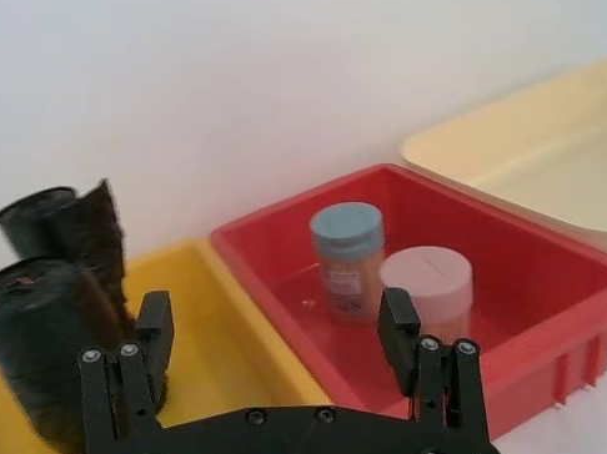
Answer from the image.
How far does the spot at x=585, y=453 lie from the point of view of this shot, in meters? 0.256m
the spot at x=93, y=337 further from lens than the spot at x=342, y=246 no
Say which is nearer to the lens: the spot at x=444, y=312 or the spot at x=429, y=242. the spot at x=444, y=312
Where along the depth axis is the spot at x=80, y=1, counting from the camera, in meters? 0.363m
What's the distance from my viewpoint to the spot at x=221, y=403, in meters? 0.327m
Measure the straight-line distance from the spot at x=429, y=242 to the spot at x=444, y=312. (Unit: meters) 0.159m
